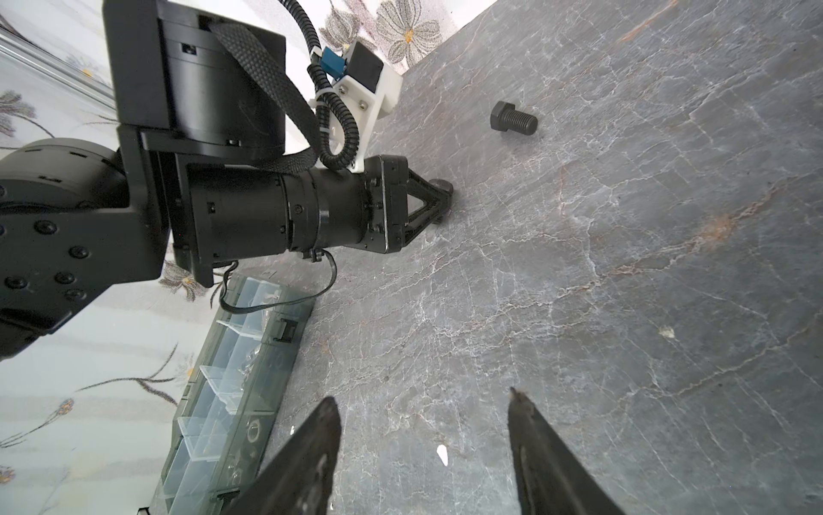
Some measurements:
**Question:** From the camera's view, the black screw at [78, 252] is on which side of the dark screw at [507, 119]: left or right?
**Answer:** left

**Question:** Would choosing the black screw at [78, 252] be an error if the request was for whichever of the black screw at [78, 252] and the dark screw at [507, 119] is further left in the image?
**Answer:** no

